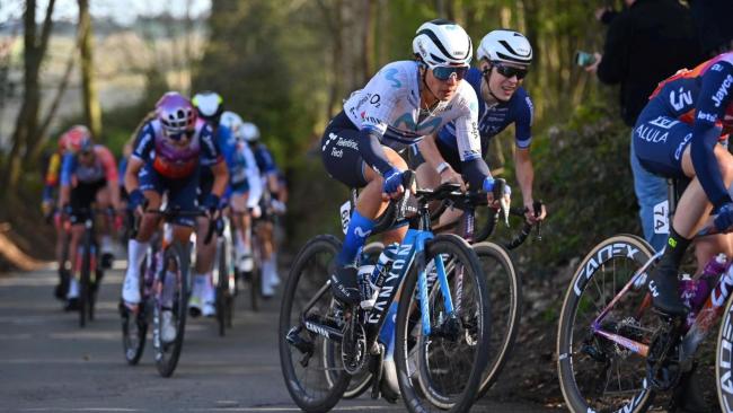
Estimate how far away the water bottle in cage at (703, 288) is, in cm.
1326.6
